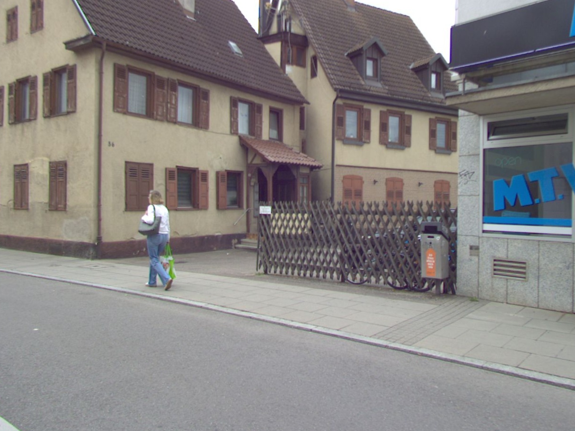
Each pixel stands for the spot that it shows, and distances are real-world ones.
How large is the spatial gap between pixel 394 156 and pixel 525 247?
14774 millimetres

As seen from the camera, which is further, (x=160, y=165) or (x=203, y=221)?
(x=203, y=221)

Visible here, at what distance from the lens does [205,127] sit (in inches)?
629

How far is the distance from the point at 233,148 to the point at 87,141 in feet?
18.2

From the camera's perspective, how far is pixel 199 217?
15.9 metres

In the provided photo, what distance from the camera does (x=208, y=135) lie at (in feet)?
53.2

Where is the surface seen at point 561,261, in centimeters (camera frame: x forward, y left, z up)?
(635, -370, -60)

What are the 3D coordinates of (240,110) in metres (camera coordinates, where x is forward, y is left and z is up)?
(17.95, 1.80, 3.89)

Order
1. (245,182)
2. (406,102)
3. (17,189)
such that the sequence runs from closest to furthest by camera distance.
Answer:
(17,189) < (245,182) < (406,102)

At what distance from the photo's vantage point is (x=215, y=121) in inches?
647

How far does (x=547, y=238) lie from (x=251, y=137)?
42.5 ft

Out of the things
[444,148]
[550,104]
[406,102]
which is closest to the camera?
[550,104]

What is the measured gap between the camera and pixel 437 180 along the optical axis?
883 inches

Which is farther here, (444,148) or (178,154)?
(444,148)

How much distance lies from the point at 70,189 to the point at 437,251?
10.6 meters

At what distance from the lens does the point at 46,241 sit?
1413cm

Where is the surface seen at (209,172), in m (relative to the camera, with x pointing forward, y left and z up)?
(16.28, 2.70, 1.45)

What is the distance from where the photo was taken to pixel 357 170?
65.8 ft

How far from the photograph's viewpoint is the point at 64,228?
13.6 m

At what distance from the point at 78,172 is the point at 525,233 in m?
11.3

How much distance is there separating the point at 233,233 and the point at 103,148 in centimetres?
580

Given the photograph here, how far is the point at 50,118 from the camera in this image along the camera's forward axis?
14.1 m

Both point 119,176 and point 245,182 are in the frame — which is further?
point 245,182
